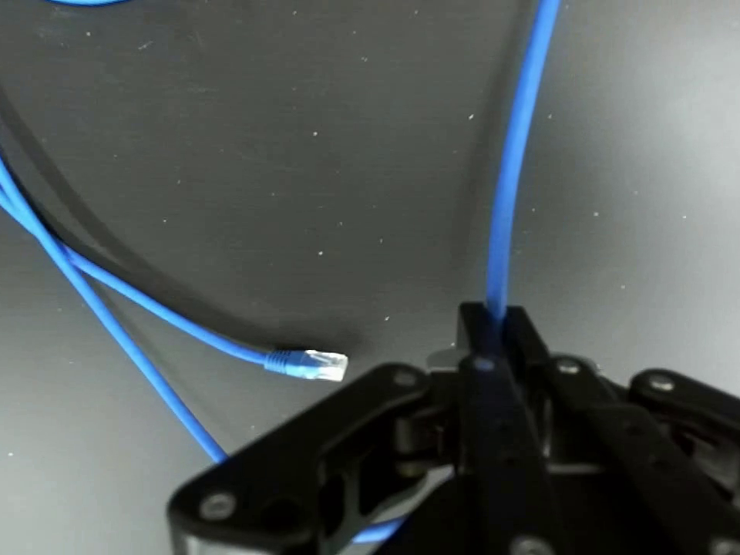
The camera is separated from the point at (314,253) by 28.0 cm.
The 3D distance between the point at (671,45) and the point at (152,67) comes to 23.3 cm.
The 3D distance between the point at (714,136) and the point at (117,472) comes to 35.8 cm.
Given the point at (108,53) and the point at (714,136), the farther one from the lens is the point at (108,53).
